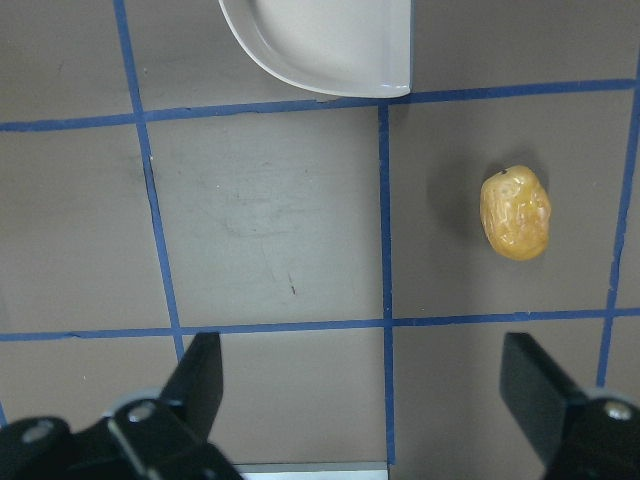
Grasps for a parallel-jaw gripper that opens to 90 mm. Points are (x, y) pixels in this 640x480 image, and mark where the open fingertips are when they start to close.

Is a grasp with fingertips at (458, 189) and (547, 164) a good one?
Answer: Yes

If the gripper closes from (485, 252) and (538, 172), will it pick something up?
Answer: Yes

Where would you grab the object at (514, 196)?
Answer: [[468, 214], [552, 210]]

